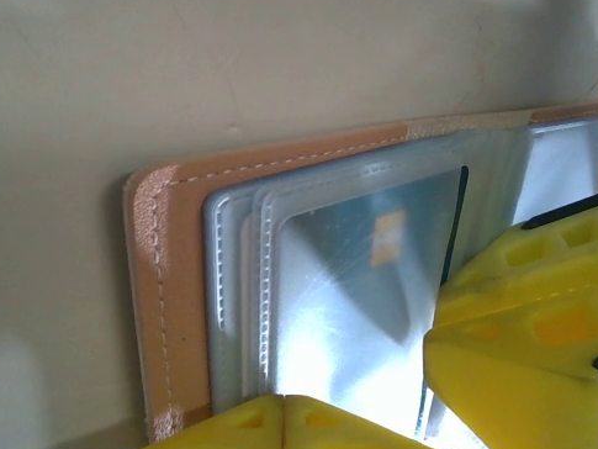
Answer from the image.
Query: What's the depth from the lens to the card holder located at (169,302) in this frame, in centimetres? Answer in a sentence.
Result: The depth of the card holder located at (169,302) is 7.8 cm.
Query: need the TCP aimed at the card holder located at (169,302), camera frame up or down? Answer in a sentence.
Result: In the camera picture, the jaws need to travel toward the card holder located at (169,302) by going up.
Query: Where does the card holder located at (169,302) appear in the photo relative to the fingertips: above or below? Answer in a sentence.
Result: In the photo, the card holder located at (169,302) is above the fingertips.
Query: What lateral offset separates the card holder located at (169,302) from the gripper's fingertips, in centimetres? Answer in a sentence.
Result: Laterally, the card holder located at (169,302) lies away from the gripper tips by 1.9 cm left.
